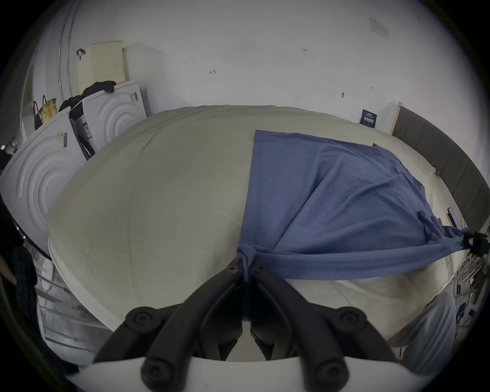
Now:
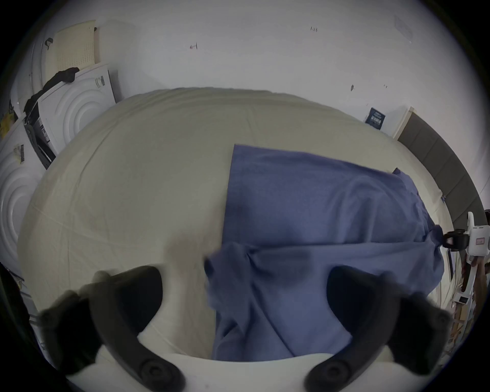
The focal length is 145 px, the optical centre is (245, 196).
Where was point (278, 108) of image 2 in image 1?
[281, 116]
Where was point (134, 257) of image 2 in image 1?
[202, 176]
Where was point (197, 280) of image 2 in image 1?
[243, 180]
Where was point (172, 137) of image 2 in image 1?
[215, 131]
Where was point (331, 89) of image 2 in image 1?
[325, 98]
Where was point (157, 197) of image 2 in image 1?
[214, 154]
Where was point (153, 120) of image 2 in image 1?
[194, 124]
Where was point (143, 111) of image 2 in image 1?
[182, 120]
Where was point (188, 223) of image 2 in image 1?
[236, 161]
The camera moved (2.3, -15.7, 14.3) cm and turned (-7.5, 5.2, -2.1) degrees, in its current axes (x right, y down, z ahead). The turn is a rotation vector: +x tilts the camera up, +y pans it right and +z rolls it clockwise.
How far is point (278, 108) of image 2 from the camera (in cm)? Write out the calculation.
Match in image 1: (281, 116)
Lens distortion: too large to triangulate
Estimated depth ≈ 43.6 cm
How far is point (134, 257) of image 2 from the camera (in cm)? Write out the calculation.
Match in image 1: (202, 176)
Lens distortion: too large to triangulate
Estimated depth ≈ 13.2 cm
